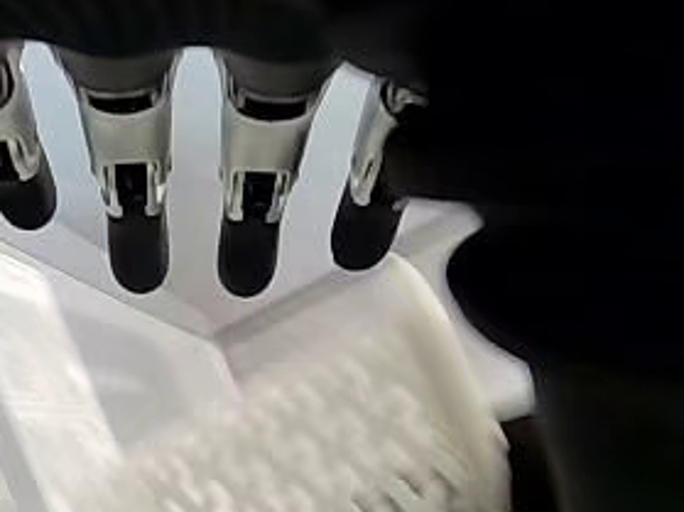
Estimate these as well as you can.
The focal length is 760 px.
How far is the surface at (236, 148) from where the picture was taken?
Relative to the camera, the surface at (236, 148) sits at a depth of 0.15 m.
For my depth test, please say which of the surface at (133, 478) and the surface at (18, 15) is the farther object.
Of the surface at (133, 478) and the surface at (18, 15), the more distant from the viewpoint is the surface at (133, 478).
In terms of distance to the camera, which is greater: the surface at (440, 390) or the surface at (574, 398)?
Of the surface at (440, 390) and the surface at (574, 398), the more remote from the camera is the surface at (440, 390).
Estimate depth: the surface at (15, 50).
The range from the camera to the surface at (15, 50) is 0.12 m.
